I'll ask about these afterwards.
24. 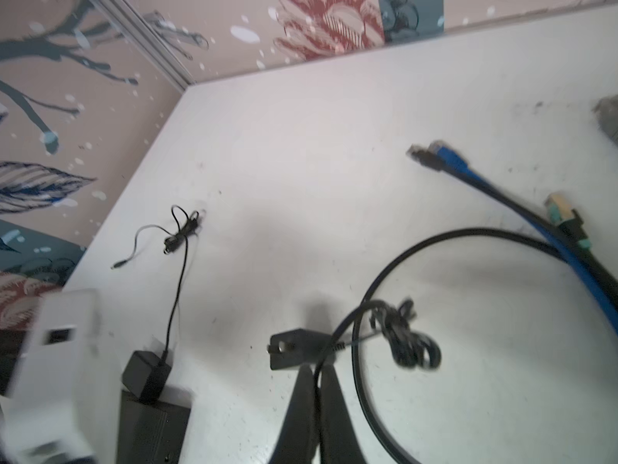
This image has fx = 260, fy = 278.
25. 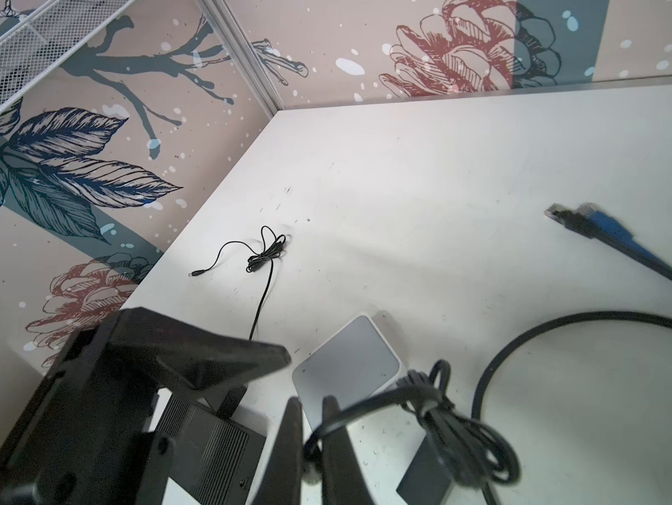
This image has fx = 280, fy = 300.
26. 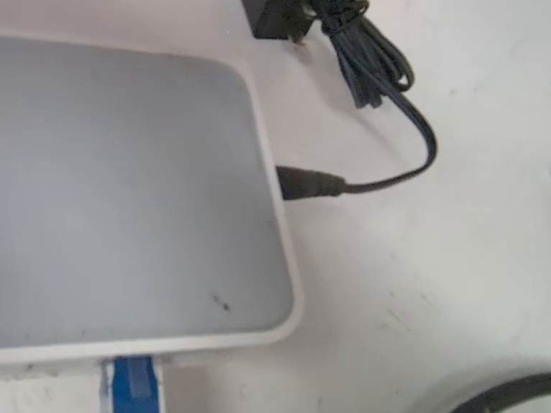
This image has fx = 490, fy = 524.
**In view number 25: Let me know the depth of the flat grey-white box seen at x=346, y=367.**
10.9 inches

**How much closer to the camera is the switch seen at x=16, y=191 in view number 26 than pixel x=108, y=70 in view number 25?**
16.2 inches

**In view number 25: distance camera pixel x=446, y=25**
16.7 inches

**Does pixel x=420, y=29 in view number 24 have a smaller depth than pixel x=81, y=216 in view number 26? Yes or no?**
no

